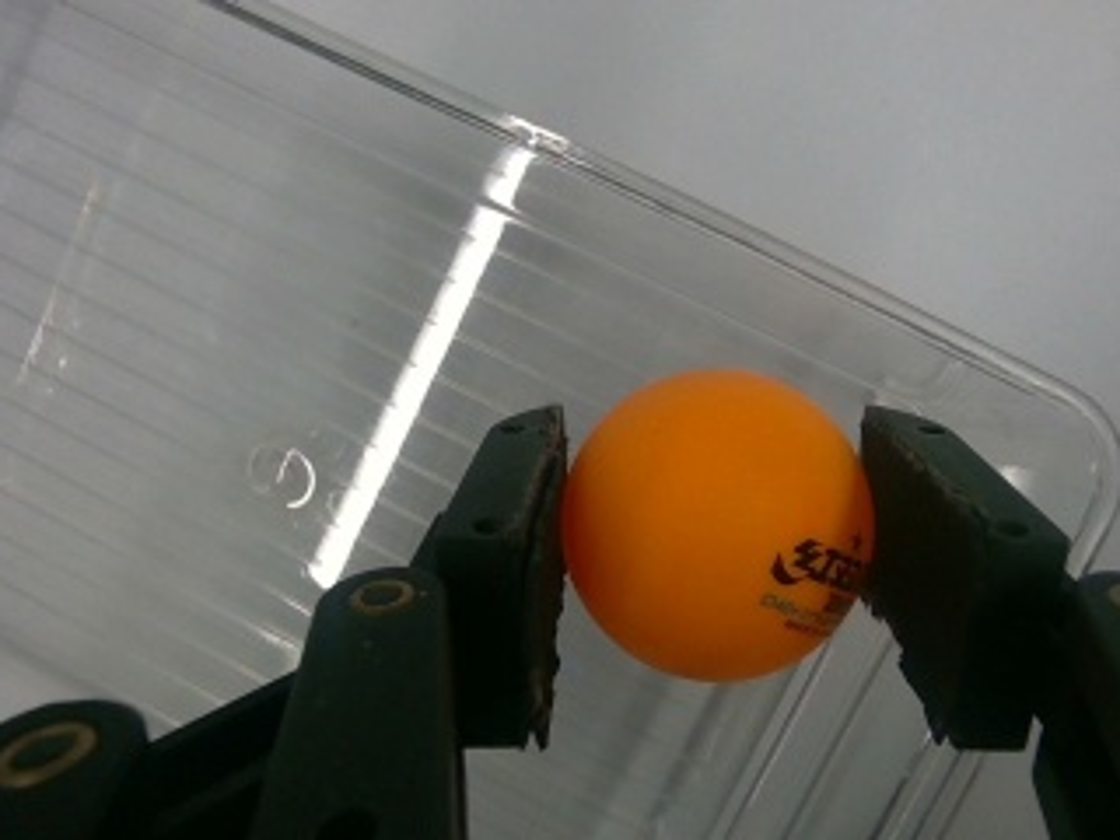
How wide must the gripper open to fit around the orange ball? Roughly is fine.
About 4 cm.
At what distance from the camera does the orange ball appear? Roughly is fine.
Roughly 8 cm.
